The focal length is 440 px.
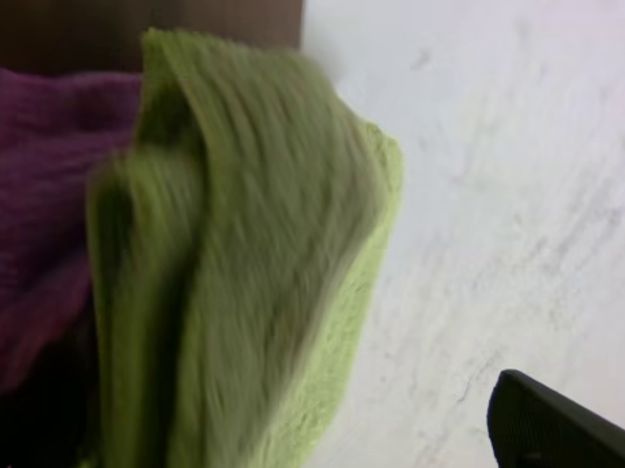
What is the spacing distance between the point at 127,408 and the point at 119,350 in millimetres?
11

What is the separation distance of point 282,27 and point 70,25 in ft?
0.34

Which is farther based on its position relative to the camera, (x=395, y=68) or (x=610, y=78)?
(x=395, y=68)

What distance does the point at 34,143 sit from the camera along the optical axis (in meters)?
0.09

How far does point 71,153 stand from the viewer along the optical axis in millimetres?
90

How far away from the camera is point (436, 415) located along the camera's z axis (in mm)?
362

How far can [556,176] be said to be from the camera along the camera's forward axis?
221 millimetres

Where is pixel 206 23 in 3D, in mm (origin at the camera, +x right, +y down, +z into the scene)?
(-34, -67, 138)

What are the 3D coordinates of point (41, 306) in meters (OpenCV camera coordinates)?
(-0.054, 0.015, 0.084)

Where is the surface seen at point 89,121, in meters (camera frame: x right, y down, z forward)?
(-0.051, -0.025, 0.096)

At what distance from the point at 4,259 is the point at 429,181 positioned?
0.21 m

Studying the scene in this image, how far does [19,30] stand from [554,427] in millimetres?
127

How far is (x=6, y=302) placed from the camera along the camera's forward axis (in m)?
0.08

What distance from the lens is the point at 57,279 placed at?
86 millimetres

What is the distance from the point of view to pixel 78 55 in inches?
3.97

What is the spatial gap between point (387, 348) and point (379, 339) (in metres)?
0.01

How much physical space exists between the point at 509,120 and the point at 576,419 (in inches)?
6.78

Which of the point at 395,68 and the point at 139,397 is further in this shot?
the point at 395,68

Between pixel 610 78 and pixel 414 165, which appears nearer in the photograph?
pixel 610 78

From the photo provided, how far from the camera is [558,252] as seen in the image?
243 millimetres

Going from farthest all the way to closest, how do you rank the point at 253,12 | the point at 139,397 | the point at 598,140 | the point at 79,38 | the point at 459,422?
the point at 459,422
the point at 598,140
the point at 253,12
the point at 79,38
the point at 139,397

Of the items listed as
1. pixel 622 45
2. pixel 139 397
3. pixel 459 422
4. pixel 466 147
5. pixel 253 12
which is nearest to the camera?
pixel 139 397

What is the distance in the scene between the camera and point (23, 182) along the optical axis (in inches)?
3.27
